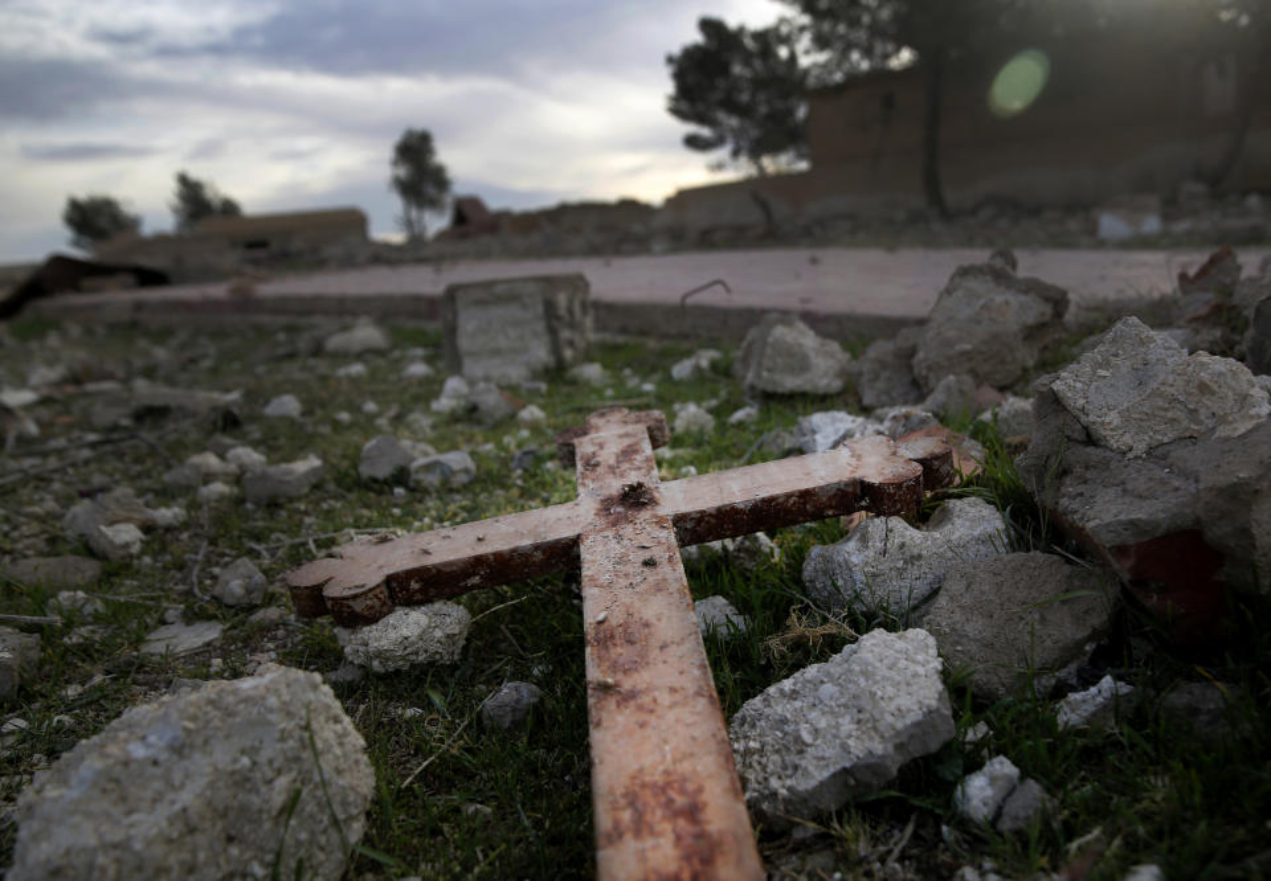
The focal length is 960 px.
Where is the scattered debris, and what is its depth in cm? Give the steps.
Pixel: (204, 789)
Opposite edges: (19, 826), (366, 757)
Size in pixels = sqrt((366 - 19)^2 + (826 - 757)^2) = 354 px
Physical size ≈ 22.8 cm
Depth = focal length * physical size / size in pixels = 960 * 22.8 / 354 = 61.8 cm
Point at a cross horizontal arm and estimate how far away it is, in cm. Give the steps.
Pixel: (436, 564)
Opposite edges: (293, 598), (581, 529)
Size in pixels = sqrt((581 - 293)^2 + (598 - 529)^2) = 296 px
Physical size ≈ 25.9 cm
Depth = focal length * physical size / size in pixels = 960 * 25.9 / 296 = 84.0 cm
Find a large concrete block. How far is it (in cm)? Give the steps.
Pixel: (517, 326)
Opposite edges: (445, 339), (591, 312)
Size in pixels = sqrt((591 - 445)^2 + (339 - 312)^2) = 148 px
Physical size ≈ 32.9 cm
Depth = focal length * physical size / size in pixels = 960 * 32.9 / 148 = 213.4 cm
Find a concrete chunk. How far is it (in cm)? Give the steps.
Pixel: (841, 725)
Opposite edges: (743, 786), (939, 664)
Size in pixels = sqrt((939 - 743)^2 + (786 - 664)^2) = 231 px
Physical size ≈ 16.6 cm
Depth = focal length * physical size / size in pixels = 960 * 16.6 / 231 = 69.0 cm
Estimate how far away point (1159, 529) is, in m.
0.710
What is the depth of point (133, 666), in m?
0.973
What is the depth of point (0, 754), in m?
0.827
